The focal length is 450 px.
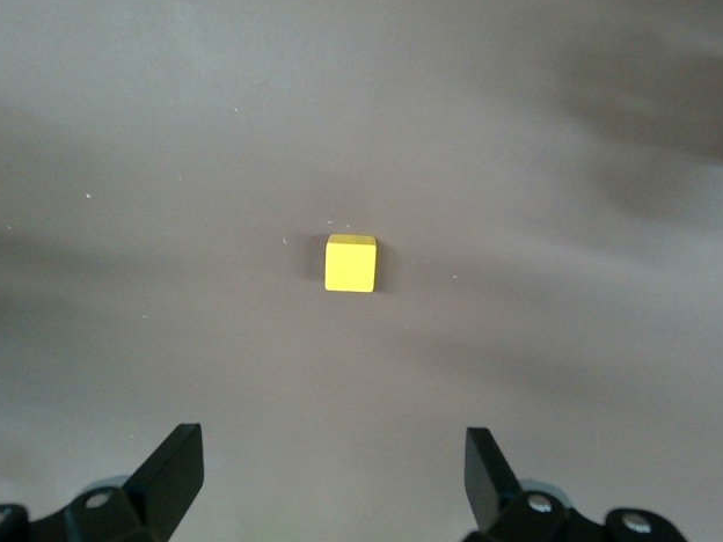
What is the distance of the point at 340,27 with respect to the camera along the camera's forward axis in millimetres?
431

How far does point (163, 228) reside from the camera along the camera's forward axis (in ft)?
1.620

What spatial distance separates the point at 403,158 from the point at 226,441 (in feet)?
1.353

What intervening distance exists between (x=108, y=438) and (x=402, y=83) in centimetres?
55.9

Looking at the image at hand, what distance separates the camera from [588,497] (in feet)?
1.880

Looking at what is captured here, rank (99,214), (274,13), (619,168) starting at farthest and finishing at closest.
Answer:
(99,214), (619,168), (274,13)

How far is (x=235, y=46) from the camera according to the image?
43.9 centimetres

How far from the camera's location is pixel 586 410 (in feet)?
1.765

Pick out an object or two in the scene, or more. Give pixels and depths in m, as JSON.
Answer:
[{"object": "small bright yellow cube-shaped block", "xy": [350, 262], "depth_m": 0.446}]

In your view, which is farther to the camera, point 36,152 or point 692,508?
point 692,508

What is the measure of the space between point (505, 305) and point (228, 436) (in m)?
0.378

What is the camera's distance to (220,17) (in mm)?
432

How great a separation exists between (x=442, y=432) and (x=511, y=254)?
0.782 feet

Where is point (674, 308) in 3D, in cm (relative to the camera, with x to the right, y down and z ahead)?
(35.5, 4.3, 49.8)

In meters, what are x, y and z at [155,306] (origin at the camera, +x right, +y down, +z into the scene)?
(-0.238, 0.041, 0.520)

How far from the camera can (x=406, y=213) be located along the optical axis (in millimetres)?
479

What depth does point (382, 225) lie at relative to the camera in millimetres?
484

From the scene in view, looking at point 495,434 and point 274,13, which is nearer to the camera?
point 274,13
